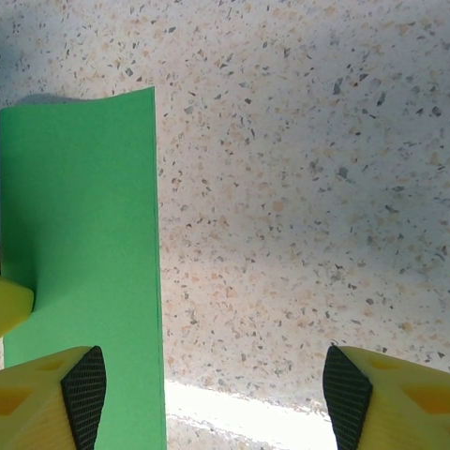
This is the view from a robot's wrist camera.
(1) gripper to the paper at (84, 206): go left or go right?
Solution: Left.
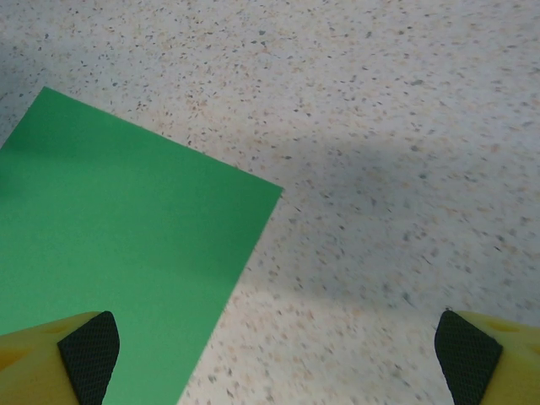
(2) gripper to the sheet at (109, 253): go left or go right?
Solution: Left.
